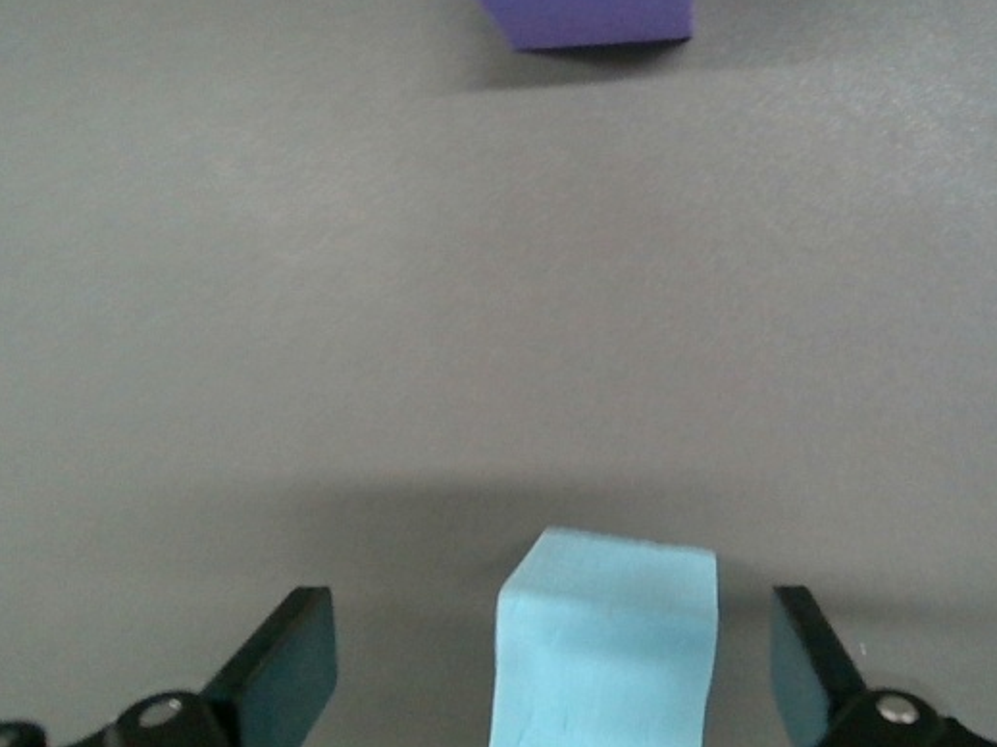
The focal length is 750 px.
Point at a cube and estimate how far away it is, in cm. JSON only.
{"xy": [601, 667], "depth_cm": 18.9}
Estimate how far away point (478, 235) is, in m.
0.258
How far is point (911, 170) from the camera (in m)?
0.238
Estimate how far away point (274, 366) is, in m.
0.271
